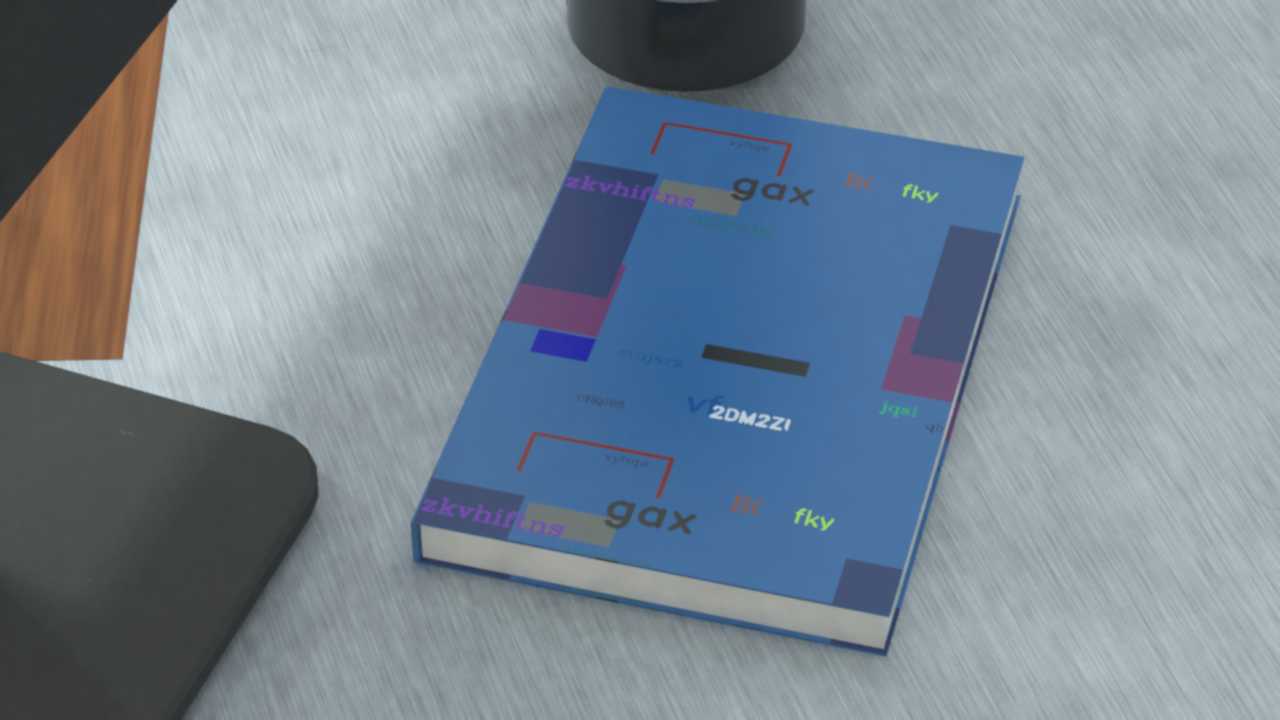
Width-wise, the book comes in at 151 mm.
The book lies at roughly 1053 mm from the camera.
